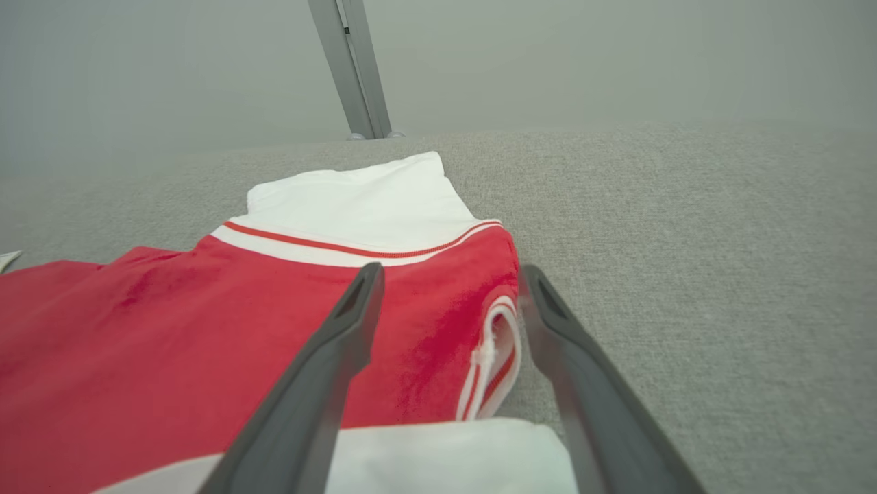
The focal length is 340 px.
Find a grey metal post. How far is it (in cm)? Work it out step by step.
Location: (349, 69)
Edge pixels: (331, 72), (376, 62)
Span in the image = sqrt((376 - 331)^2 + (72 - 62)^2) = 46 px
Actual span: about 7.5 cm
Distance = focal length * actual span / span in the image = 340 * 7.5 / 46 = 55.4 cm
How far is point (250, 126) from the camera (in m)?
0.603
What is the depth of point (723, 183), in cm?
19.9
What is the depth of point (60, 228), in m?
0.275
